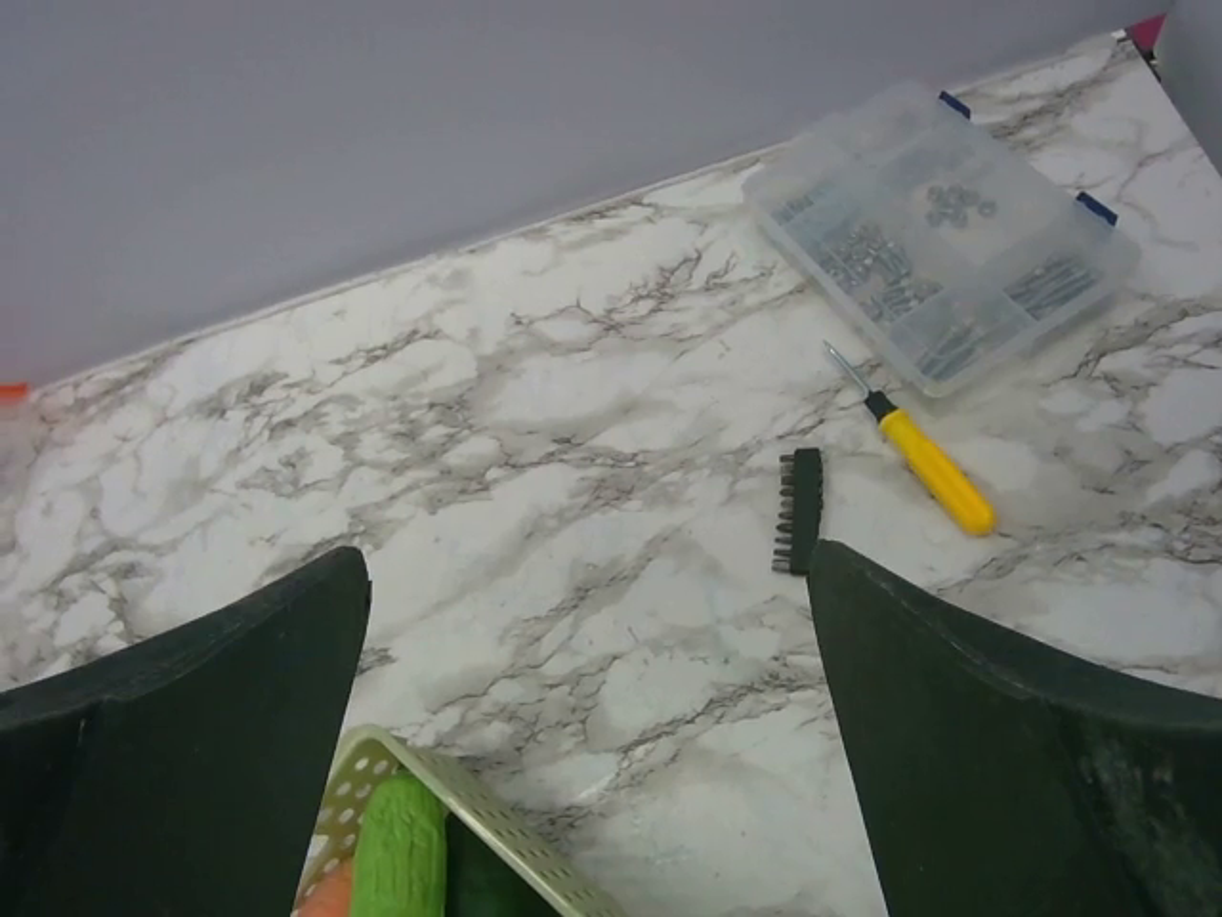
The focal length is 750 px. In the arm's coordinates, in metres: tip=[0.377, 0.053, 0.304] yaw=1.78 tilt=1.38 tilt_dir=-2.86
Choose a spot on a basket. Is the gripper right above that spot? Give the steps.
Basket: pixel (371, 753)
Spot straight below the gripper: (778, 747)
Gap right in the image ≈ -0.198 m
Gap up in the image ≈ -0.003 m
Image right, in the arm's axes = (cos(yaw), sin(yaw)) = (cos(1.78), sin(1.78)) = (-0.208, 0.978)
Image up, in the arm's axes = (-sin(yaw), cos(yaw)) = (-0.978, -0.208)
Move = gap right * image right + gap up * image up = -0.198 * (-0.208, 0.978) + (-0.003) * (-0.978, -0.208) = (0.044, -0.193) m
Goal = tip + move = (0.377, 0.053) + (0.044, -0.193) = (0.421, -0.140) m
Distance to move = sqrt(0.044^2 + (-0.193)^2) = 0.198 m
Lined up (within 0.02 m)? 0.198 >= 0.02, so no
